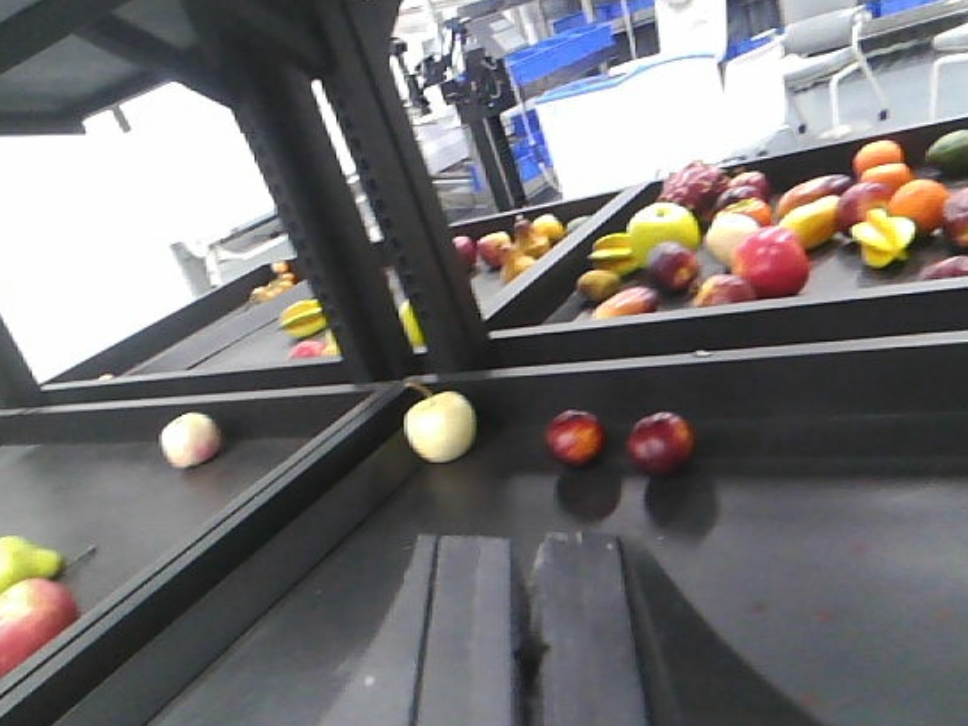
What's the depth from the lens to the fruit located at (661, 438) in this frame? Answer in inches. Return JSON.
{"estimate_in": 32.5}
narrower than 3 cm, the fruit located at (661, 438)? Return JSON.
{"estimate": false}
